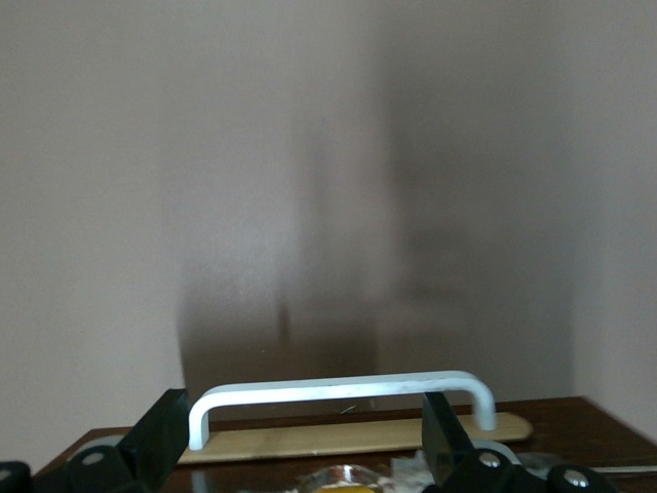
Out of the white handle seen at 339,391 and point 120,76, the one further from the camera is point 120,76.
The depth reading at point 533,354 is 0.363 m.
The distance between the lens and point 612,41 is 0.334 m.
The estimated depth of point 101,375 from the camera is 0.360 m.
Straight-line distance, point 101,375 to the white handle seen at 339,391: 0.260 m.
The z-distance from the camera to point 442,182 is 0.346 m.
